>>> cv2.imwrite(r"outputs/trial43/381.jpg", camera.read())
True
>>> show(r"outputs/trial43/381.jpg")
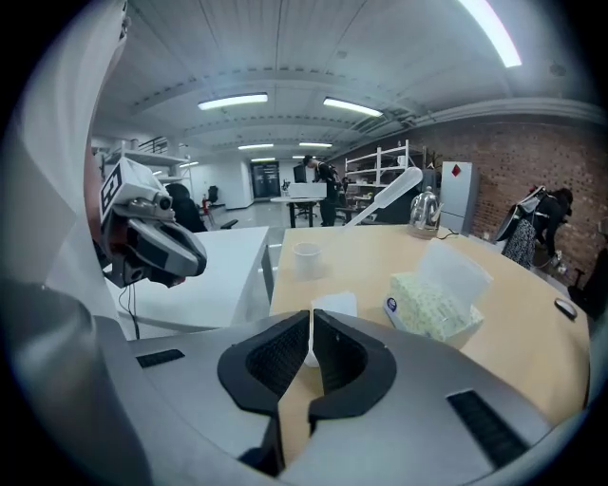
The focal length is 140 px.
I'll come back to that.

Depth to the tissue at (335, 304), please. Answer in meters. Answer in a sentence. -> Looking through the camera, the tissue at (335, 304) is about 0.25 metres away.
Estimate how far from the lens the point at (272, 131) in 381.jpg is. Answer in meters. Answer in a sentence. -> The estimated depth of the point at (272, 131) in 381.jpg from the camera is 3.95 metres.
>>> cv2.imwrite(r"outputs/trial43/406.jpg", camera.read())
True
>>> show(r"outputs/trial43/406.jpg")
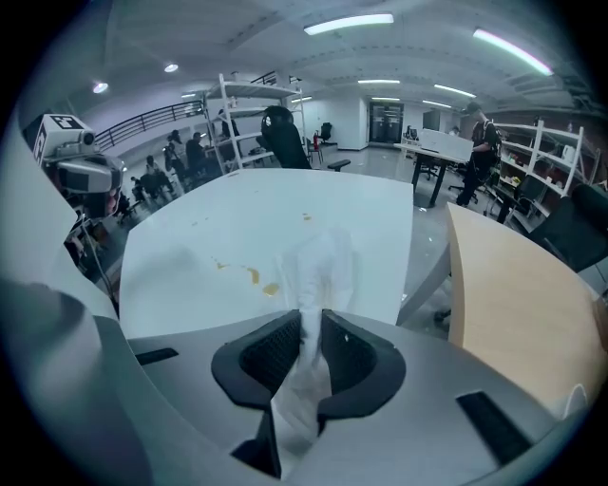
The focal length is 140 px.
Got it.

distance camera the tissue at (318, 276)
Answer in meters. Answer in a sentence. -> The estimated depth of the tissue at (318, 276) from the camera is 0.12 metres.
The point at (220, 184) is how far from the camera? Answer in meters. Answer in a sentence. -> From the lens, the point at (220, 184) is about 0.50 metres away.
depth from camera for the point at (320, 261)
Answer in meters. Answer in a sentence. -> The camera's distance to the point at (320, 261) comes out to 0.13 metres.
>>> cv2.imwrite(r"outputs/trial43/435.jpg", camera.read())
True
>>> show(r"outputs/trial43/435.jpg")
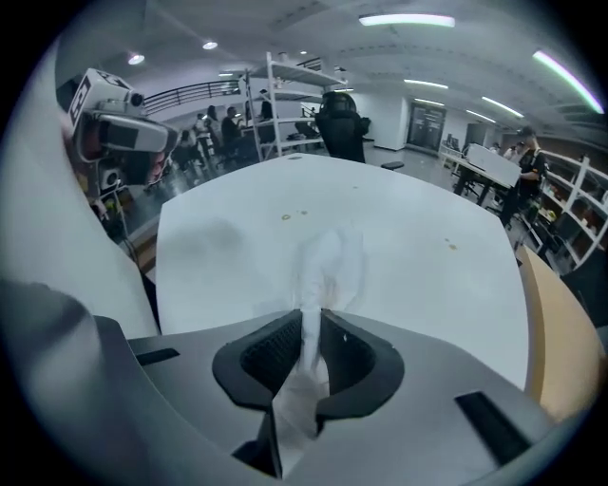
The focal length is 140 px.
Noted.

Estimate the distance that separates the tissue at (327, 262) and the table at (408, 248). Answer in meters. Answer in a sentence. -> The distance separating the tissue at (327, 262) and the table at (408, 248) is roughly 0.11 metres.
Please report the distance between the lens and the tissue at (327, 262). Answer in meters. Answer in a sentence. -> Seen from the camera, the tissue at (327, 262) lies at a depth of 0.13 metres.
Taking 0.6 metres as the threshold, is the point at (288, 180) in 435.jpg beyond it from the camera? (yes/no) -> no
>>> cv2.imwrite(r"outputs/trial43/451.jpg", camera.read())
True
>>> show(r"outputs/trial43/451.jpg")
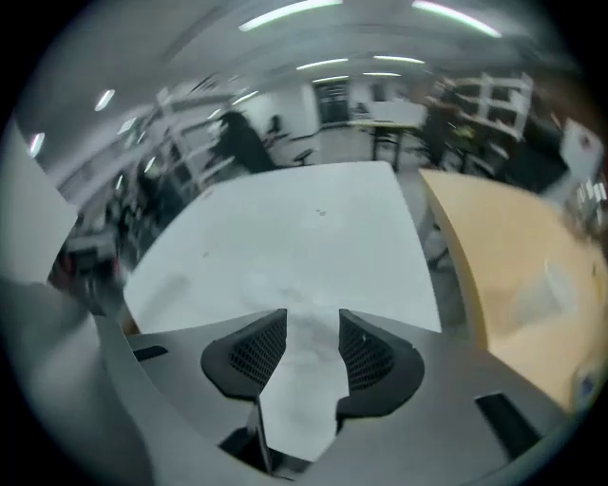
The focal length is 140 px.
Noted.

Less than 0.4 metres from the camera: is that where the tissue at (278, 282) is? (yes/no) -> yes
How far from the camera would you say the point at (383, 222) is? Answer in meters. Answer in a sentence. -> From the viewpoint of this photo, the point at (383, 222) is 0.21 metres away.
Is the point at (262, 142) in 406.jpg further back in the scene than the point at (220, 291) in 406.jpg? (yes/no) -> yes
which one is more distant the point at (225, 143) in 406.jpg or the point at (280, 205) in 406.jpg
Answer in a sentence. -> Between the point at (280, 205) in 406.jpg and the point at (225, 143) in 406.jpg, the one that lies farther from the camera is the point at (225, 143) in 406.jpg.
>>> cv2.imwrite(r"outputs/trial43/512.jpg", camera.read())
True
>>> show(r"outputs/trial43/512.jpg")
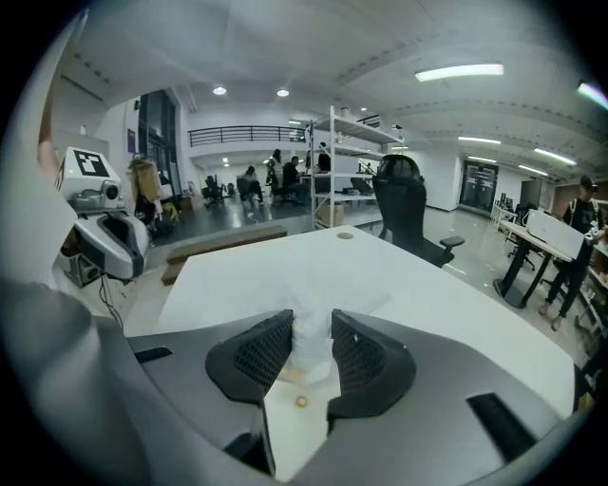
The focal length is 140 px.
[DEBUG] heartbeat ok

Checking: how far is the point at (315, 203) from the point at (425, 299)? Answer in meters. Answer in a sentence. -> The straight-line distance between the point at (315, 203) and the point at (425, 299) is 2.67 metres.
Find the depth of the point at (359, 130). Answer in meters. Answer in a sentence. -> The point at (359, 130) has a depth from the camera of 2.03 metres.
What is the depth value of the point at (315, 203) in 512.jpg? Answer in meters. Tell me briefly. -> The depth of the point at (315, 203) in 512.jpg is 2.74 metres.
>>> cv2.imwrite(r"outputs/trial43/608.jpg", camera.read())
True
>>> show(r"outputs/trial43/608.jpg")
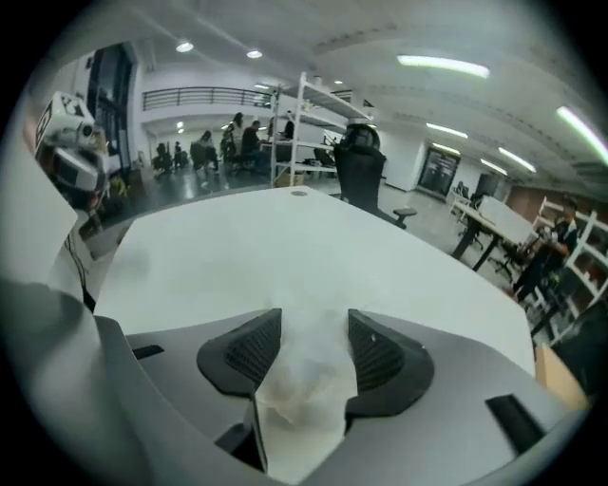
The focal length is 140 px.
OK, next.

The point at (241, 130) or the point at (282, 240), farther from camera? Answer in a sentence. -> Of the pair the point at (241, 130) and the point at (282, 240), the one farther out is the point at (241, 130).
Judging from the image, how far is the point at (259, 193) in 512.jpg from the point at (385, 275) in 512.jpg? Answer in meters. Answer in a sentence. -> The straight-line distance between the point at (259, 193) in 512.jpg and the point at (385, 275) in 512.jpg is 3.91 metres.
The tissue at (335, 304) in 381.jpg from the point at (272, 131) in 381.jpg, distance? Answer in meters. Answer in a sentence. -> The vector from the tissue at (335, 304) in 381.jpg to the point at (272, 131) in 381.jpg has a length of 5.43 metres.
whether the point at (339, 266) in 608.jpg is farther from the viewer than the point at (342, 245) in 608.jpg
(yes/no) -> no
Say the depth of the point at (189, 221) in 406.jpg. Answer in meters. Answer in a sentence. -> From the look of it, the point at (189, 221) in 406.jpg is 0.28 metres from the camera.
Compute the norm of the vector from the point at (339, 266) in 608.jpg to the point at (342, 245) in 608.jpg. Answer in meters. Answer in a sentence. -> The point at (339, 266) in 608.jpg and the point at (342, 245) in 608.jpg sit about 0.05 metres from each other.
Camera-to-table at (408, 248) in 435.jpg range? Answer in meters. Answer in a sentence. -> From where the picture was taken, the table at (408, 248) in 435.jpg is about 0.16 metres away.
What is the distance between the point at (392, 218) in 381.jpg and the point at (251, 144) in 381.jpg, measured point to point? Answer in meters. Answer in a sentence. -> The segment joining the point at (392, 218) in 381.jpg and the point at (251, 144) in 381.jpg has a length of 5.66 metres.
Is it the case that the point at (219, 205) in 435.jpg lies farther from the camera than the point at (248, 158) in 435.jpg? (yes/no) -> no
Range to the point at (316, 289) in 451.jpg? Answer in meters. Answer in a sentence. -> The point at (316, 289) in 451.jpg appears at a camera distance of 0.17 metres.
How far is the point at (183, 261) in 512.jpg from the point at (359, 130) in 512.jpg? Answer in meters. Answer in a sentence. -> Between the point at (183, 261) in 512.jpg and the point at (359, 130) in 512.jpg, the distance is 3.41 metres.
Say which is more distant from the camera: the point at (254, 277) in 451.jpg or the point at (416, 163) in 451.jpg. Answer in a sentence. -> In terms of distance to the camera, between the point at (254, 277) in 451.jpg and the point at (416, 163) in 451.jpg the larger belongs to the point at (416, 163) in 451.jpg.
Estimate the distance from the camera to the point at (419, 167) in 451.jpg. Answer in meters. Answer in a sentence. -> The camera is separated from the point at (419, 167) in 451.jpg by 1.88 metres.
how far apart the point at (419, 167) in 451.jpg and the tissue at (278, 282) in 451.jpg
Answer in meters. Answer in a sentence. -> A string stretched from the point at (419, 167) in 451.jpg to the tissue at (278, 282) in 451.jpg would measure 2.80 metres.
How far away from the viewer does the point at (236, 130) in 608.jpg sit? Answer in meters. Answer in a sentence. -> Measured from the camera, the point at (236, 130) in 608.jpg is 2.56 metres away.
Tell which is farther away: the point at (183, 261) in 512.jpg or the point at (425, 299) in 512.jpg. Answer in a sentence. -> Out of the point at (183, 261) in 512.jpg and the point at (425, 299) in 512.jpg, the one further from the camera is the point at (183, 261) in 512.jpg.
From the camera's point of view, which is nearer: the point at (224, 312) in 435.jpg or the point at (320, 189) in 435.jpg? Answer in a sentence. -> Comparing the point at (224, 312) in 435.jpg and the point at (320, 189) in 435.jpg, the smaller distance from the camera belongs to the point at (224, 312) in 435.jpg.
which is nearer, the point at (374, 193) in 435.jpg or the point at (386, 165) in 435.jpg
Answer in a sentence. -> The point at (374, 193) in 435.jpg and the point at (386, 165) in 435.jpg differ in depth, and the closer of them is the point at (374, 193) in 435.jpg.
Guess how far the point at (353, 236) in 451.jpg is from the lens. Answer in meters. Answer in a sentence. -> The distance between the lens and the point at (353, 236) in 451.jpg is 0.21 metres.
